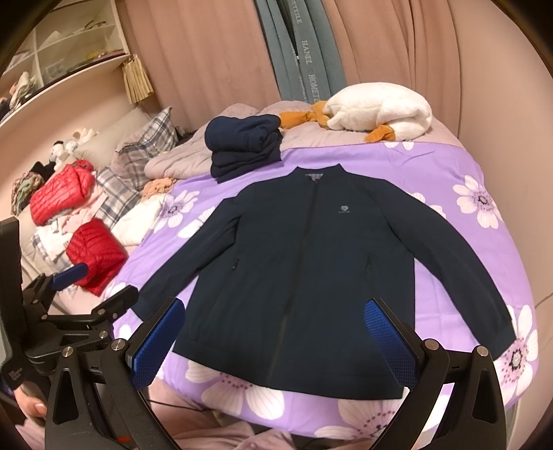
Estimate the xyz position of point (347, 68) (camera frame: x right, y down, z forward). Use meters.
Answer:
(0.442, -1.031, 0.945)

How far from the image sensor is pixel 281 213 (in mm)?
600

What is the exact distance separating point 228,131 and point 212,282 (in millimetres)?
599

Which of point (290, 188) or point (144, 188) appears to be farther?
point (144, 188)

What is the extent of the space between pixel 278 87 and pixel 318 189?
3.301ft

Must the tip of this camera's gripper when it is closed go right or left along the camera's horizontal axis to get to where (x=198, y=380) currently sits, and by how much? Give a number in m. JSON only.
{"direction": "left", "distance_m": 0.154}

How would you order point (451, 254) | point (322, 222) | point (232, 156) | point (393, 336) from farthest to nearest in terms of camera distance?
point (232, 156) > point (322, 222) > point (451, 254) > point (393, 336)

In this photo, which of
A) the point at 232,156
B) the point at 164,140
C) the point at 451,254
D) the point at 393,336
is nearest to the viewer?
the point at 393,336

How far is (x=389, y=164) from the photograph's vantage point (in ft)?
2.131

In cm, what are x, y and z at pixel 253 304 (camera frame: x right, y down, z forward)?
(-4.5, 13.7, 42.5)

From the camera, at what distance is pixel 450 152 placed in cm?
54.1

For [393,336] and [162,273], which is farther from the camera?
[162,273]

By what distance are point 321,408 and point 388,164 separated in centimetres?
73.8

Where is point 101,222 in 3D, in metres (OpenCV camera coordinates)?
(-0.780, -0.071, 0.719)

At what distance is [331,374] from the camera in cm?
29.5

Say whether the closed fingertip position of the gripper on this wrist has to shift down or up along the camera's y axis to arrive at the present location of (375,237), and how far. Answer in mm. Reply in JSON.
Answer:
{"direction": "up", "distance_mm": 38}

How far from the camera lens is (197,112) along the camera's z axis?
1.380m

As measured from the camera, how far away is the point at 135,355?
60 mm

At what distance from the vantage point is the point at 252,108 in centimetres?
132.6

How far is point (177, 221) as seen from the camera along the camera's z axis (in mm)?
739

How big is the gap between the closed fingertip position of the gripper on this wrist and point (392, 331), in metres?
0.073

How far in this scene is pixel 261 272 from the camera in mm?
480

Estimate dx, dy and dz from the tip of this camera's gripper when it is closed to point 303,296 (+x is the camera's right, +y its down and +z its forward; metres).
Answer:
(0.055, 0.078, 0.278)

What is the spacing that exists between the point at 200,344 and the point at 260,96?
4.853 feet

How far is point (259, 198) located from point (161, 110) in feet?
4.900

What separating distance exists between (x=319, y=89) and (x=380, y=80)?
41.4cm

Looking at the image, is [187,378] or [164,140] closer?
[187,378]
